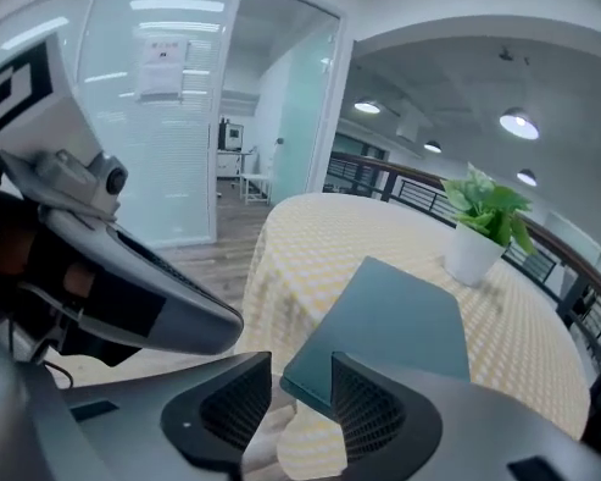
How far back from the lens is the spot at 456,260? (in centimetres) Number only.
28.9
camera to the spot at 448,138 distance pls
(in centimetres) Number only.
382.2
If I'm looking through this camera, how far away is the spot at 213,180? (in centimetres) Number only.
142.9
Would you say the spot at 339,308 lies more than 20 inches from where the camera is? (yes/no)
No
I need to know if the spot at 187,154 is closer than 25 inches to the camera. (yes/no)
No
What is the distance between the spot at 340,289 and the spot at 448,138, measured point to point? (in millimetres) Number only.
5924
